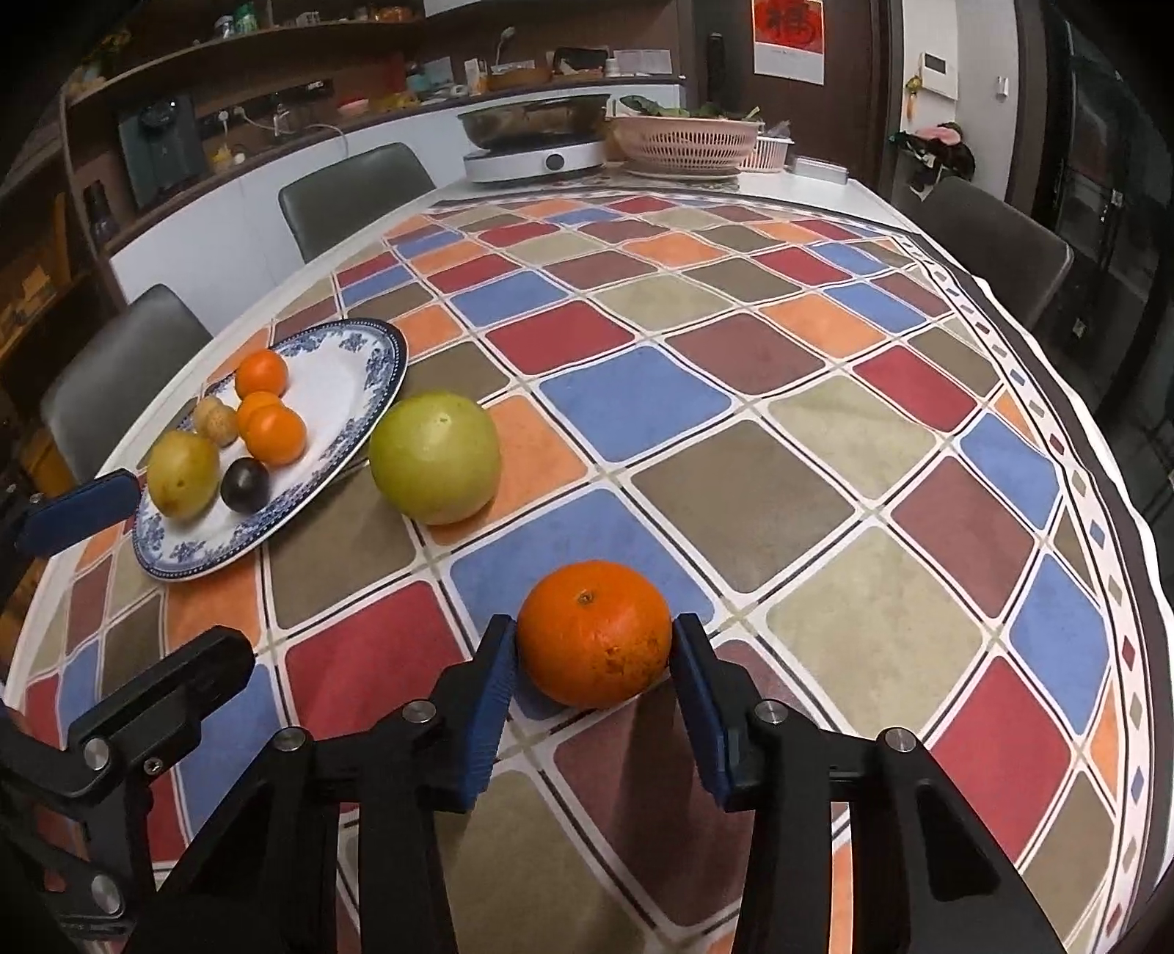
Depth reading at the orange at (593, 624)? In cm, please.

Around 10.4 centimeters.

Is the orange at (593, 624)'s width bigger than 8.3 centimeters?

No

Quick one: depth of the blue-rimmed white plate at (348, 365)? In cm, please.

24.5 centimeters, roughly.

